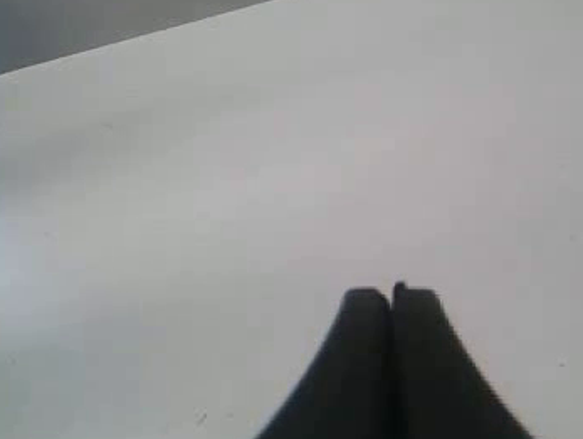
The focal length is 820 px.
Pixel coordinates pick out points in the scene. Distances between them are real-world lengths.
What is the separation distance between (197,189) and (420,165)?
0.135 m

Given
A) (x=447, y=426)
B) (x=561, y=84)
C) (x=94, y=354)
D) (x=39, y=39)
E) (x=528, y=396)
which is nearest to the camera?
(x=447, y=426)

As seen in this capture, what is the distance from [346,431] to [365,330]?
0.021m

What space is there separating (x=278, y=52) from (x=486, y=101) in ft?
0.685

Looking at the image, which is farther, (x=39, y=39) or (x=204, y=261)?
(x=39, y=39)

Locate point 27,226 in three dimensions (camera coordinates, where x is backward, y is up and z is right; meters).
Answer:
(-0.518, -0.003, -0.155)

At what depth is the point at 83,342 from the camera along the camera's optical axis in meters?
0.414

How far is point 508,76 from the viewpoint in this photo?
506 millimetres

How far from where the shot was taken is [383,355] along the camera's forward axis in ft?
0.316

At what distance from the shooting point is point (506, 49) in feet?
1.771

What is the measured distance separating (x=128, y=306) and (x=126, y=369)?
0.043 meters

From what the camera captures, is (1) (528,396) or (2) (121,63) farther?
(2) (121,63)

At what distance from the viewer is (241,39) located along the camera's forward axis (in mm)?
689

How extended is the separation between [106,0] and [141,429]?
27.70 inches

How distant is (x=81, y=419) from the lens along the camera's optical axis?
0.373 meters

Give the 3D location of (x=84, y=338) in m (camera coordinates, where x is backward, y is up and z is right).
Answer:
(-0.416, -0.055, -0.097)

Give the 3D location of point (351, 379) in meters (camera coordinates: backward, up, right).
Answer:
(-0.092, -0.017, 0.007)

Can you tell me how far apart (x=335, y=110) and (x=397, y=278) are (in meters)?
0.182

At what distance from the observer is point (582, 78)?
1.574 feet

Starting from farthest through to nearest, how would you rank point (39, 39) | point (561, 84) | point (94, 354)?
point (39, 39) > point (561, 84) > point (94, 354)

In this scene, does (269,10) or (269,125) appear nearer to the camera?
(269,125)

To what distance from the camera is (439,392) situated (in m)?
0.088

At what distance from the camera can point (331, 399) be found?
8.8 centimetres
